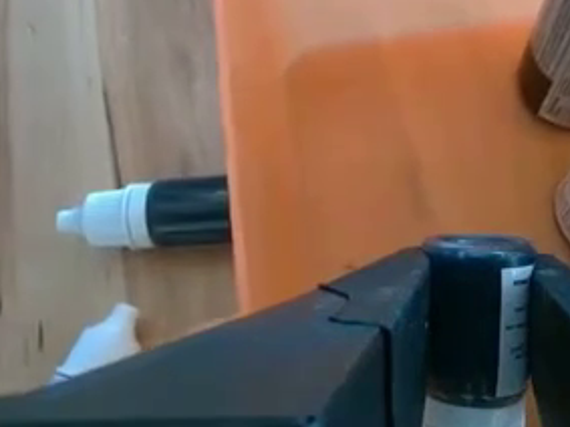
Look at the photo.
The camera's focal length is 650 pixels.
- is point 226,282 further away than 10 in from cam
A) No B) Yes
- A
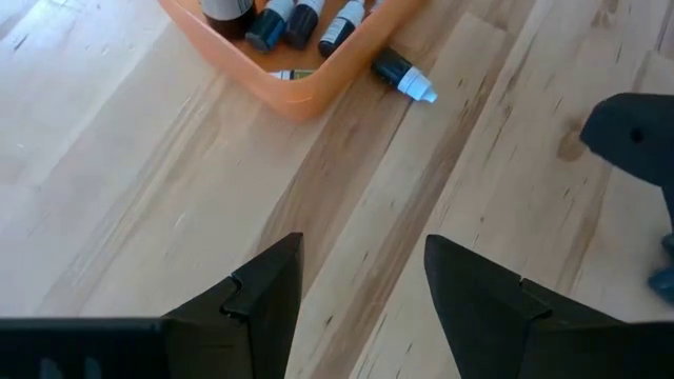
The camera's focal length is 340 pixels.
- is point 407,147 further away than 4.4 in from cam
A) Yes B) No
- A
